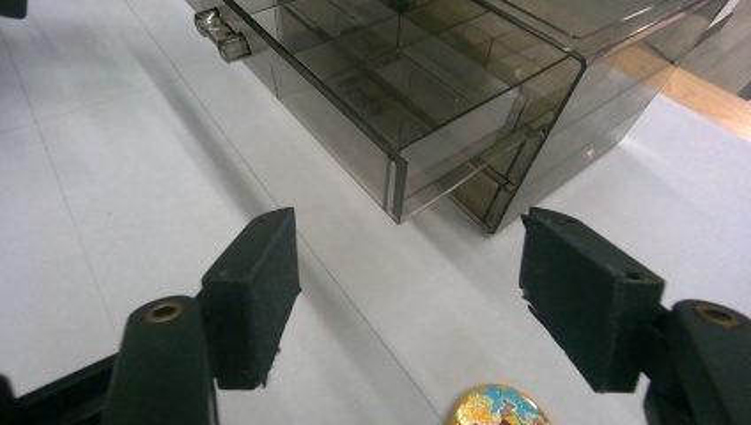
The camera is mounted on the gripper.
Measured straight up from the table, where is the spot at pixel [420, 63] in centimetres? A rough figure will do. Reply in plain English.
Its height is 6 centimetres.

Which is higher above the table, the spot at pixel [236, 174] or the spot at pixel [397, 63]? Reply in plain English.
It's the spot at pixel [397, 63].

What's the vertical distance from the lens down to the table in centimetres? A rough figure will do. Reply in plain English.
It's 17 centimetres up.

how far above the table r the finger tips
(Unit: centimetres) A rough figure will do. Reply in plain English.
I'd estimate 8 centimetres.

